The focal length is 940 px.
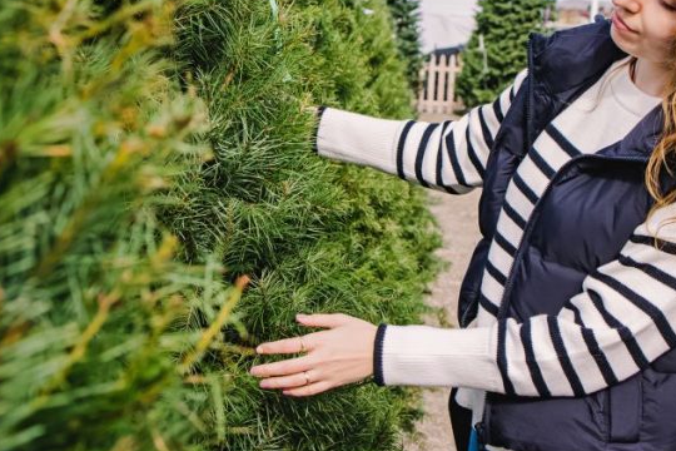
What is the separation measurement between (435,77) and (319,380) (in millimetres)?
20158

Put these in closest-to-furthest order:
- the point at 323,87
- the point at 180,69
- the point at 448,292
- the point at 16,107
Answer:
the point at 16,107
the point at 180,69
the point at 323,87
the point at 448,292

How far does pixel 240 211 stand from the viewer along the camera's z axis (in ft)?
5.75

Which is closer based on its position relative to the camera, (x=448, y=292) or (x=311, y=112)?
(x=311, y=112)

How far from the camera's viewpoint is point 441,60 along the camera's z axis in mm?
21467

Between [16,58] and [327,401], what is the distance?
4.58ft

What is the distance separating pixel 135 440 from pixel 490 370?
1123mm

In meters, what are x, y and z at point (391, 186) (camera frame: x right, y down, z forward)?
(0.22, -0.17, 3.90)

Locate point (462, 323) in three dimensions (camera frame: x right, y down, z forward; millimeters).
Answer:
(287, 225, 2174)

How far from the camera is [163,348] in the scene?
846 mm

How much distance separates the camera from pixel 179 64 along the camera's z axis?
65.5 inches

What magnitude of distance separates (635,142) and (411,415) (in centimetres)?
209

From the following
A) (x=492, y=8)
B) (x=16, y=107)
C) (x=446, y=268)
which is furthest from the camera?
(x=492, y=8)

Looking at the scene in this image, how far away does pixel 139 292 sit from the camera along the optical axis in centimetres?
84

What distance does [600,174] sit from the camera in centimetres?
184

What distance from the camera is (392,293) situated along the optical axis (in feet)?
9.46

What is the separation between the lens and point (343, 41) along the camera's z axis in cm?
360

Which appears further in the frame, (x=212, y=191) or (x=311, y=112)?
(x=311, y=112)

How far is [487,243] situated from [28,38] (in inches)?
58.9

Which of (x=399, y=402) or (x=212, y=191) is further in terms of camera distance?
(x=399, y=402)

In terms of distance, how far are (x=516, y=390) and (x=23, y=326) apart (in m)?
1.27

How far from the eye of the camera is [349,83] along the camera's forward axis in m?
3.30

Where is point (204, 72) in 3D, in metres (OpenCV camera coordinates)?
(-0.25, -0.28, 1.73)
